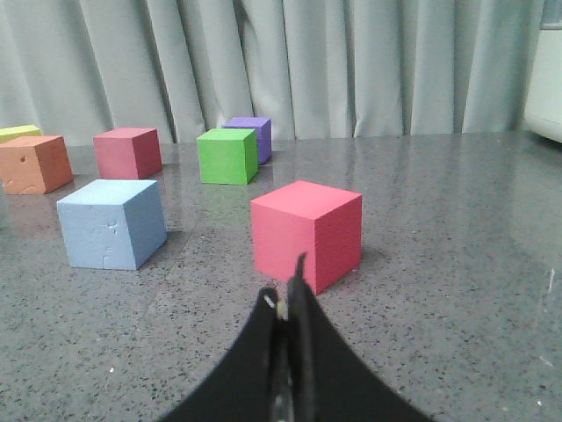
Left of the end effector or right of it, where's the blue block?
left
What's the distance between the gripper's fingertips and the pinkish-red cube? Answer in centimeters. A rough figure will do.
around 18 centimetres
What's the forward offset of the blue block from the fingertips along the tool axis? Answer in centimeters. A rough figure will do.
around 22 centimetres
